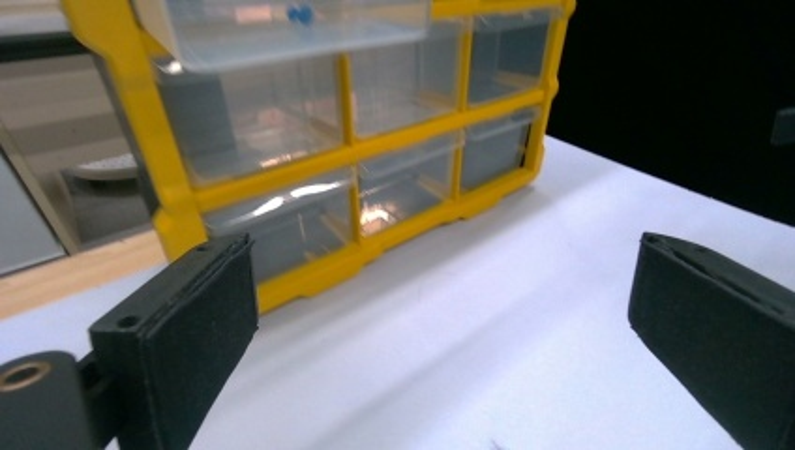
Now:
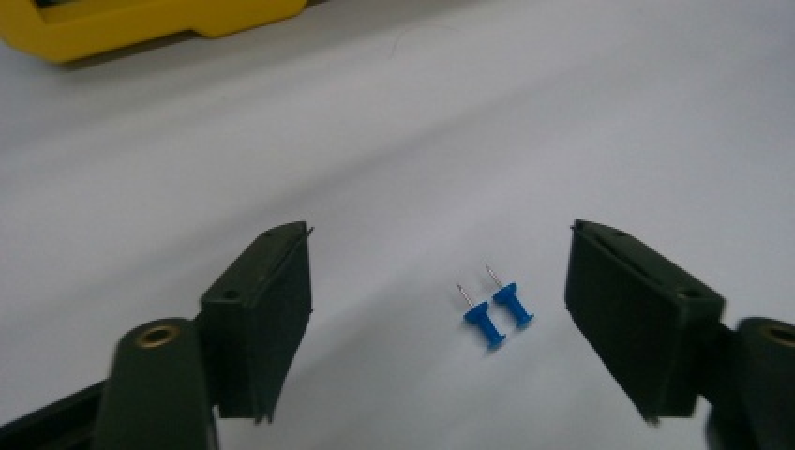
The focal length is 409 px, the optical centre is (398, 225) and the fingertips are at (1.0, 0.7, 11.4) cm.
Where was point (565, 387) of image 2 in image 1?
out of view
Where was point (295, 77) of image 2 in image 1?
[364, 320]
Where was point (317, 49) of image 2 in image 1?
[374, 298]
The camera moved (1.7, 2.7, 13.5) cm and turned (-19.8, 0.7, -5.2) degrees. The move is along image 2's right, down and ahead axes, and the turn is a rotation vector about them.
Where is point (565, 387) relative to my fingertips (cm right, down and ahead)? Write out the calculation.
In image 1: out of view, so can't triangulate
Depth: about 12.2 cm
Right of the camera = (x - centre x) * depth / focal length = (565 - 398) * 12.2 / 409 = 5.0 cm
Down from the camera = (y - centre y) * depth / focal length = (387 - 225) * 12.2 / 409 = 4.8 cm
Offset = (right, down, depth) - fingertips = (5.0, 4.8, 12.2) - (1.0, 0.7, 11.4) = (4.0, 4.1, 0.8) cm
Between the fingers? no
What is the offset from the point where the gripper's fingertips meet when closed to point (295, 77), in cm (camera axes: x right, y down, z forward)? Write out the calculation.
In image 1: (364, 320)
Lens distortion: small
Without the rotation = (364, 320) rotated by (19.8, -0.7, 5.2) degrees = (358, 173)
Parallax in y = 173 - 77 = 96 px
Pixels from centre = 173 - 225 = -52 px
Depth = (focal length * move down - pixels from centre * move ahead) / parallax = (409 * 2.7 - (-52) * 13.5) / 96 = (1104.3 - (-702)) / 96 = 1806.3 / 96 = 18.8 cm
Right of the camera = (x - centre x) * depth / focal length = (295 - 398) * 18.8 / 409 = -4.7 cm
Down from the camera = (y - centre y) * depth / focal length = (77 - 225) * 18.8 / 409 = -6.8 cm
Offset = (right, down, depth) - fingertips = (-4.7, -6.8, 18.8) - (1.0, 0.7, 11.4) = (-5.7, -7.5, 7.4) cm
Between the fingers? no
